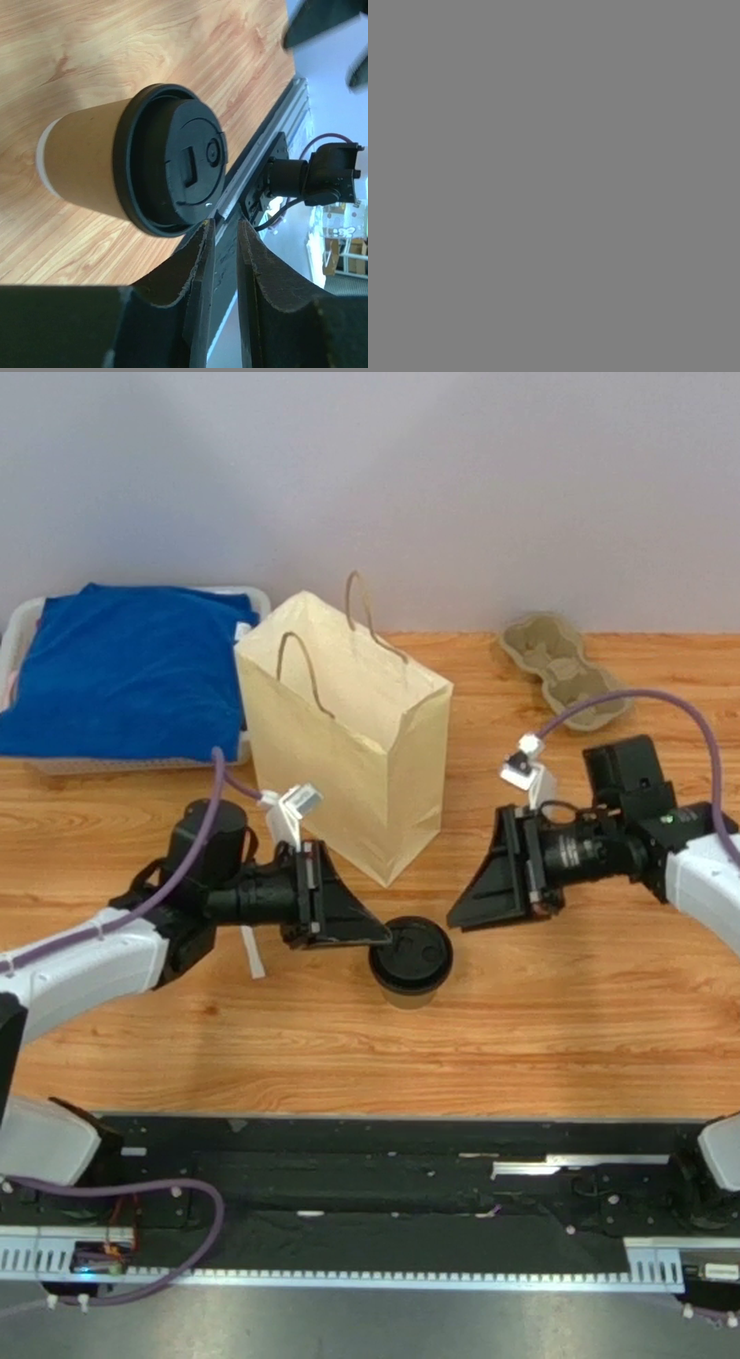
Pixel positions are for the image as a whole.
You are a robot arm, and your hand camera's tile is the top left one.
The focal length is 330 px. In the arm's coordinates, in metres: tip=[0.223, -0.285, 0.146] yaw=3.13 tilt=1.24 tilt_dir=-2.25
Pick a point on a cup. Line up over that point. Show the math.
Cup: at (125, 161)
Spot straight below the gripper: (143, 220)
Offset right in the picture ≈ -0.012 m
Offset up in the picture ≈ 0.031 m
Picture right, in the arm's axes = (cos(yaw), sin(yaw)) = (cos(3.13), sin(3.13)) = (-1.000, 0.012)
Picture up, in the arm's axes = (-sin(yaw), cos(yaw)) = (-0.012, -1.000)
Move = offset right × picture right + offset up × picture up = -0.012 × (-1.000, 0.012) + 0.031 × (-0.012, -1.000) = (0.012, -0.031) m
New position = tip + move = (0.223, -0.285) + (0.012, -0.031) = (0.235, -0.316) m
Length of the move = √(0.012² + (-0.031)²) = 0.033 m
Lined up already (within 0.02 m)? 0.033 ≥ 0.02, so no
